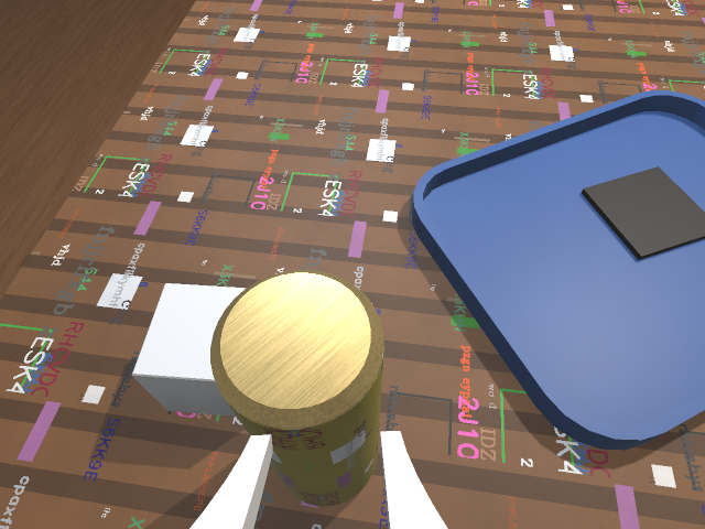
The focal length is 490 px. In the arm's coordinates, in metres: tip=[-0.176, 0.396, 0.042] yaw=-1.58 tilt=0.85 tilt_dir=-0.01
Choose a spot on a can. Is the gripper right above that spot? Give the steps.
Can: at (305, 379)
Spot straight below the gripper: (344, 512)
Offset right in the image ≈ -0.005 m
Offset up in the image ≈ 0.015 m
Image right, in the arm's axes = (cos(yaw), sin(yaw)) = (cos(-1.58), sin(-1.58)) = (-0.009, -1.000)
Image up, in the arm's axes = (-sin(yaw), cos(yaw)) = (1.000, -0.009)
Move = offset right × image right + offset up × image up = -0.005 × (-0.009, -1.000) + 0.015 × (1.000, -0.009) = (0.015, 0.005) m
New position = tip + move = (-0.176, 0.396) + (0.015, 0.005) = (-0.161, 0.401) m
Distance to move = √(0.015² + 0.005²) = 0.016 m
Lined up (within 0.02 m)? 0.016 < 0.02, so yes
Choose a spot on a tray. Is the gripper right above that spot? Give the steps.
Tray: at (579, 268)
Spot straight below the gripper: (344, 512)
Offset right in the image ≈ 0.155 m
Offset up in the image ≈ 0.137 m
Image right, in the arm's axes = (cos(yaw), sin(yaw)) = (cos(-1.58), sin(-1.58)) = (-0.009, -1.000)
Image up, in the arm's axes = (-sin(yaw), cos(yaw)) = (1.000, -0.009)
Move = offset right × image right + offset up × image up = 0.155 × (-0.009, -1.000) + 0.137 × (1.000, -0.009) = (0.136, -0.156) m
New position = tip + move = (-0.176, 0.396) + (0.136, -0.156) = (-0.040, 0.240) m
Distance to move = √(0.136² + (-0.156)²) = 0.207 m
Lined up (within 0.02 m)? 0.207 ≥ 0.02, so no
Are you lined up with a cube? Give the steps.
Cube: at (184, 348)
Spot straight below the gripper: (344, 512)
Offset right in the image ≈ -0.074 m
Offset up in the image ≈ 0.066 m
Image right, in the arm's axes = (cos(yaw), sin(yaw)) = (cos(-1.58), sin(-1.58)) = (-0.009, -1.000)
Image up, in the arm's axes = (-sin(yaw), cos(yaw)) = (1.000, -0.009)
Move = offset right × image right + offset up × image up = -0.074 × (-0.009, -1.000) + 0.066 × (1.000, -0.009) = (0.067, 0.073) m
New position = tip + move = (-0.176, 0.396) + (0.067, 0.073) = (-0.109, 0.469) m
Distance to move = √(0.067² + 0.073²) = 0.099 m
Lined up (within 0.02 m)? 0.099 ≥ 0.02, so no
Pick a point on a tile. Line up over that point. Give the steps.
Tile: at (648, 212)
Spot straight below the gripper: (344, 512)
Offset right in the image ≈ 0.212 m
Offset up in the image ≈ 0.179 m
Image right, in the arm's axes = (cos(yaw), sin(yaw)) = (cos(-1.58), sin(-1.58)) = (-0.009, -1.000)
Image up, in the arm's axes = (-sin(yaw), cos(yaw)) = (1.000, -0.009)
Move = offset right × image right + offset up × image up = 0.212 × (-0.009, -1.000) + 0.179 × (1.000, -0.009) = (0.177, -0.214) m
New position = tip + move = (-0.176, 0.396) + (0.177, -0.214) = (0.001, 0.182) m
Distance to move = √(0.177² + (-0.214)²) = 0.278 m
Lined up before the move (within 0.02 m)? 0.278 ≥ 0.02, so no
